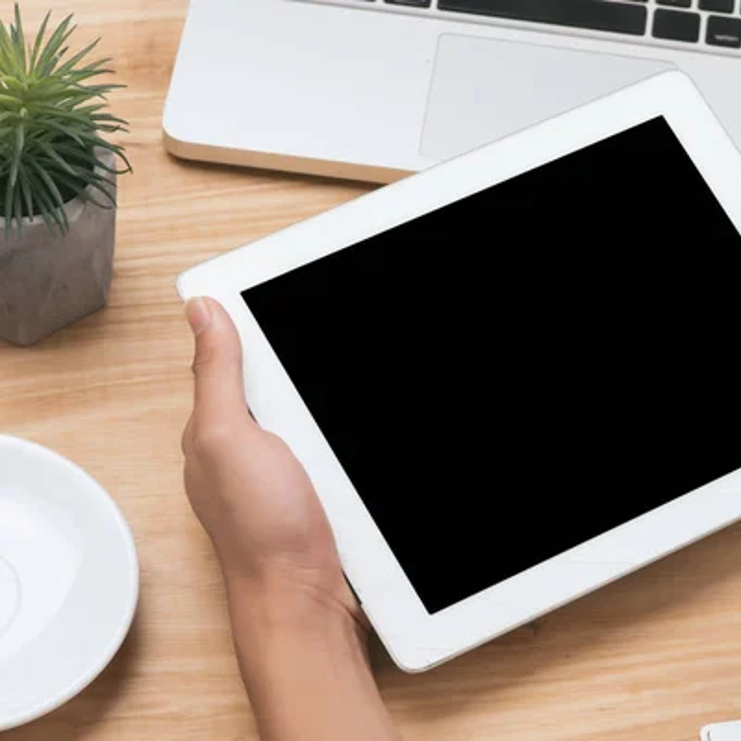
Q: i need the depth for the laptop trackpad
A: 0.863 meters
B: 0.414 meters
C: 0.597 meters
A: A: 0.863 meters
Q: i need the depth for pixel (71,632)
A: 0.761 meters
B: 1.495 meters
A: A: 0.761 meters
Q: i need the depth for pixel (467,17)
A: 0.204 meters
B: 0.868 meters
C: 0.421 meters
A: B: 0.868 meters
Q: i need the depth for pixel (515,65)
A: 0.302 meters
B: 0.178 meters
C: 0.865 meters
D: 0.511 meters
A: C: 0.865 meters
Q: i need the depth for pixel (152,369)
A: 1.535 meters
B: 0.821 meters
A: B: 0.821 meters
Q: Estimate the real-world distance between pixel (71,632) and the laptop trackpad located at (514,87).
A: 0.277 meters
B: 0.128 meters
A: A: 0.277 meters
